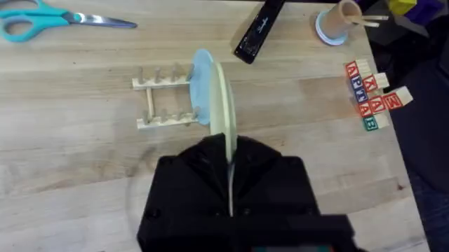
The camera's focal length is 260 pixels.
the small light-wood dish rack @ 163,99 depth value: 43.5 cm.
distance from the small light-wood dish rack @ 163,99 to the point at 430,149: 109.6 cm.
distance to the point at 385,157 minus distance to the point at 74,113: 14.0 cm.
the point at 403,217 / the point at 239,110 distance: 39.5 cm.
